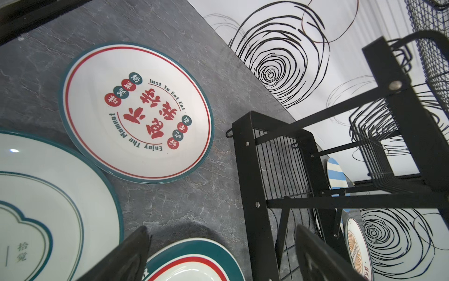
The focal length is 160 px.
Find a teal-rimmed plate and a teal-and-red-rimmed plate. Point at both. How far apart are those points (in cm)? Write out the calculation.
Teal-rimmed plate: at (61, 219), depth ≈ 15.1 cm
Teal-and-red-rimmed plate: at (136, 111), depth ≈ 22.9 cm
Offset across the image ≈ 11.5 cm
Depth offset = 22.9 - 15.1 = 7.8 cm
Distance = √(offset across the image² + depth offset²) = √(11.5² + 7.8²) = 13.9 cm
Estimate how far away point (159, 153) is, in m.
0.23
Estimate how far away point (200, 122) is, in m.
0.28
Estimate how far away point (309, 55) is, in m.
0.45
